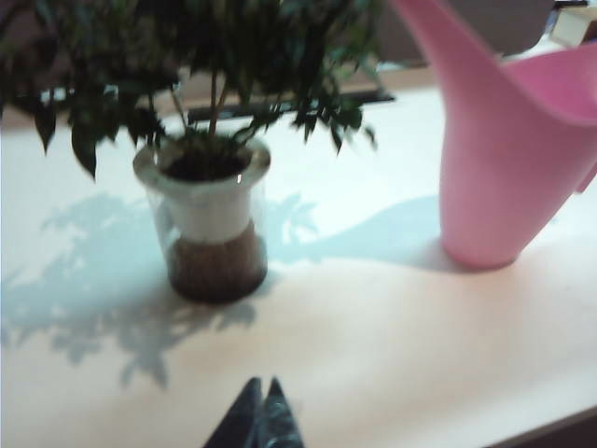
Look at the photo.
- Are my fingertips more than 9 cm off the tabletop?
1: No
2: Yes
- 2
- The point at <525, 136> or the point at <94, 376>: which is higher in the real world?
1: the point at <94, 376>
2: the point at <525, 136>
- 2
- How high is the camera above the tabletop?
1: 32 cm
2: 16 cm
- 1
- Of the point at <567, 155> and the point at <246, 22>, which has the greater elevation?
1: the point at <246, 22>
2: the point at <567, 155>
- 1
